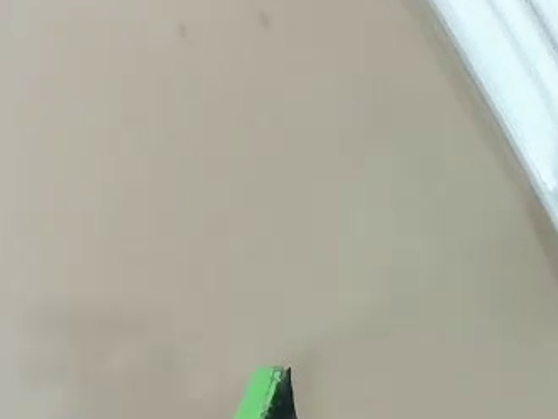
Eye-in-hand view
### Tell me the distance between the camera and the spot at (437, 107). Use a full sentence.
The picture puts the spot at (437, 107) at a depth of 16.4 inches.

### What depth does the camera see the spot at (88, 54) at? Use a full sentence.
In this image, the depth of the spot at (88, 54) is roughly 16.2 inches.

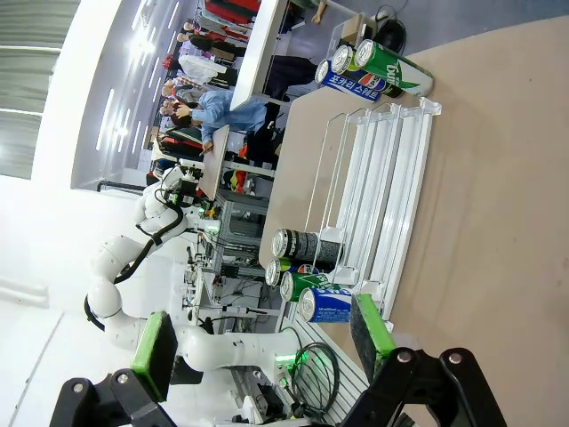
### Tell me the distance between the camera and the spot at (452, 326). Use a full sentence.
The picture puts the spot at (452, 326) at a depth of 15.0 inches.

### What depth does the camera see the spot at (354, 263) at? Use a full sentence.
In this image, the depth of the spot at (354, 263) is roughly 24.0 inches.

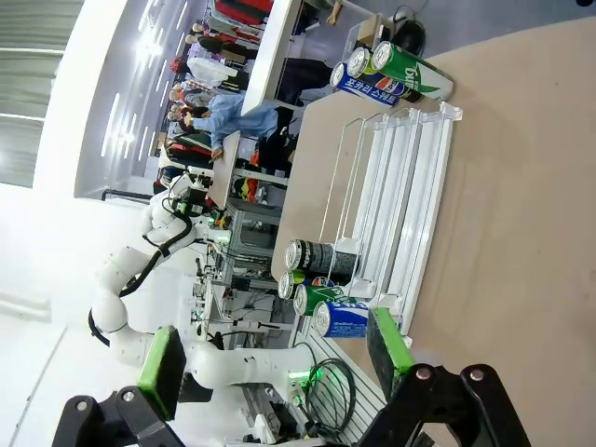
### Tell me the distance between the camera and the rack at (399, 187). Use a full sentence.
The picture puts the rack at (399, 187) at a depth of 22.6 inches.

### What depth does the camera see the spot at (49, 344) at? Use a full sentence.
In this image, the depth of the spot at (49, 344) is roughly 116.8 inches.

